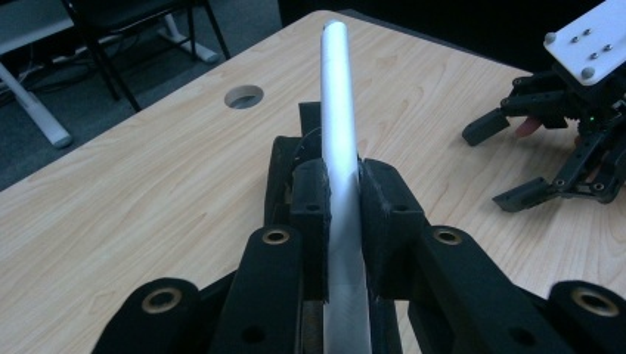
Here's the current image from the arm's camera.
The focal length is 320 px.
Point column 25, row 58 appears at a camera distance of sixty-five inches.
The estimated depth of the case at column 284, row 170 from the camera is nine inches.
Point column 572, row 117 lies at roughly ten inches from the camera.
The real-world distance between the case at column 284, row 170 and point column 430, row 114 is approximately eight inches.
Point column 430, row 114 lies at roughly fourteen inches from the camera.
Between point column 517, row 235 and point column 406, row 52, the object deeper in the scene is point column 406, row 52.
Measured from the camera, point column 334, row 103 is five inches away.
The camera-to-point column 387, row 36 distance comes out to nineteen inches.
